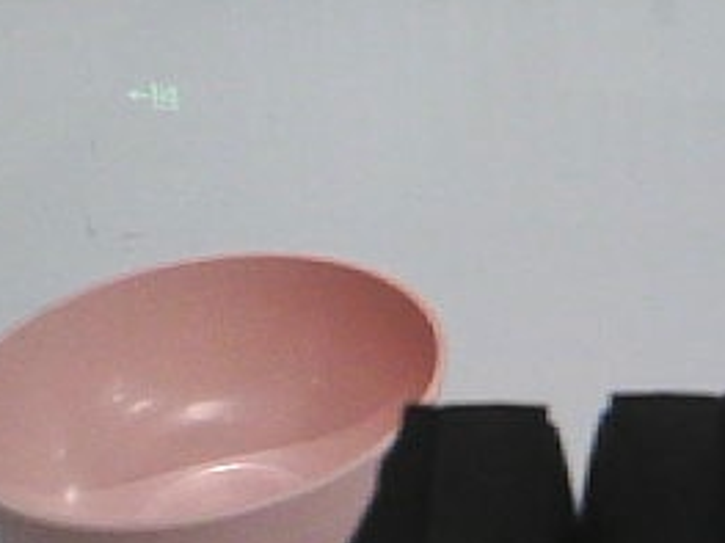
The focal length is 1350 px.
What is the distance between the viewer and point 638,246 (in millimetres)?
558

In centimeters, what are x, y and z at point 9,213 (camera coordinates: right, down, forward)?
(-15.6, -2.7, 63.8)

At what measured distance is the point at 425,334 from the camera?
16.16 inches

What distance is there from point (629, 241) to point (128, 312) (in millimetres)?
218

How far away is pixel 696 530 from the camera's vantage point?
104 mm

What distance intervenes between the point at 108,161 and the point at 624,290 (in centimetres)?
27.8

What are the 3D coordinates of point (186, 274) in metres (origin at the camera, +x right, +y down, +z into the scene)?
(-0.057, 0.000, 0.458)

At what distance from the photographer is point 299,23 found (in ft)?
2.784

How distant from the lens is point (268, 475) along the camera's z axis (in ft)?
1.442

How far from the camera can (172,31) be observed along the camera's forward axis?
84.9cm

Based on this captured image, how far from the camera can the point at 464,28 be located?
0.816 meters

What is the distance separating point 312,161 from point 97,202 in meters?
0.100

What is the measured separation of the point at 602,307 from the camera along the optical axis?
0.519m

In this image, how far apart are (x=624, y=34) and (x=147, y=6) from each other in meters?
0.315

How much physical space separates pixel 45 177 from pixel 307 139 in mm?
124

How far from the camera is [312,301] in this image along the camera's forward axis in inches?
17.88

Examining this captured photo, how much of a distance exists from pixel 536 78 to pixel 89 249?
26.9cm

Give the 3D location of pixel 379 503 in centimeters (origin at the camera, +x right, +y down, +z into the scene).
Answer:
(0.1, 1.8, 10.9)
